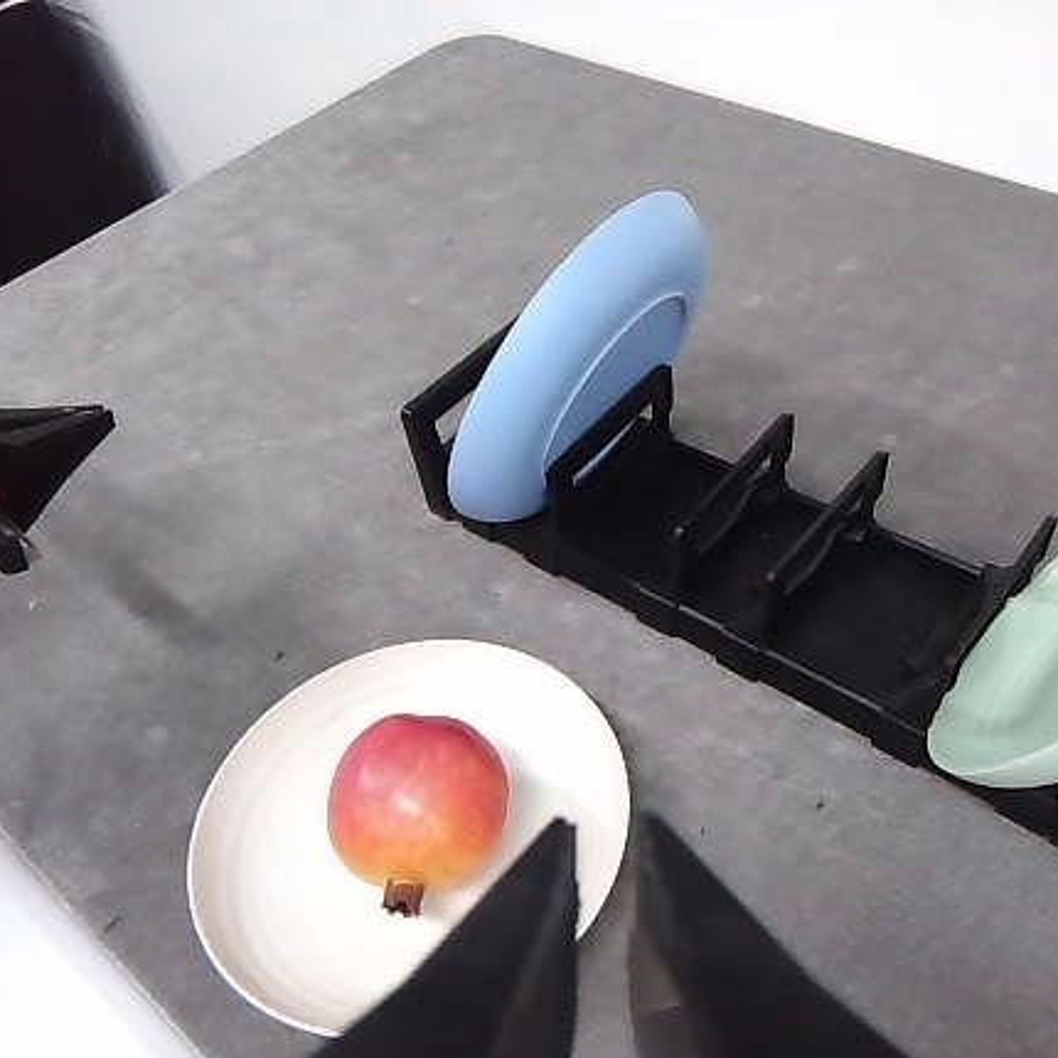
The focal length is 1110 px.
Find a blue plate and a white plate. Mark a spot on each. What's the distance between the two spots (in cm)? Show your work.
Blue plate: pixel (611, 318), depth ≈ 51.2 cm
White plate: pixel (298, 933), depth ≈ 49.0 cm
Offset in the image plane ≈ 30.8 cm
Depth offset = 51.2 - 49.0 = 2.2 cm
Total distance = sqrt(offset in the image plane^2 + depth offset^2) = sqrt(30.8^2 + 2.2^2) = 30.9 cm
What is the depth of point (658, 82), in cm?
97.9
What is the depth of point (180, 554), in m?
0.662
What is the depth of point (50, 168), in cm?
162.7
